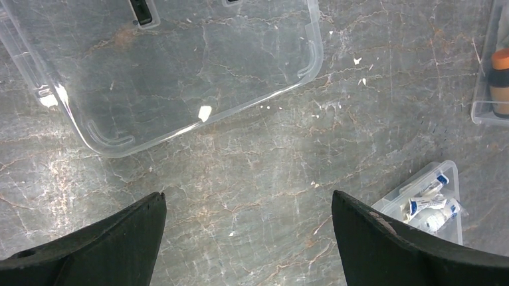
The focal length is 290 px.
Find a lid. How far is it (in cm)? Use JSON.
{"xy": [165, 66], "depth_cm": 22.8}
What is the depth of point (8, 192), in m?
0.203
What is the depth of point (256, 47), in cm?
25.7
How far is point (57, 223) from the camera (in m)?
0.222
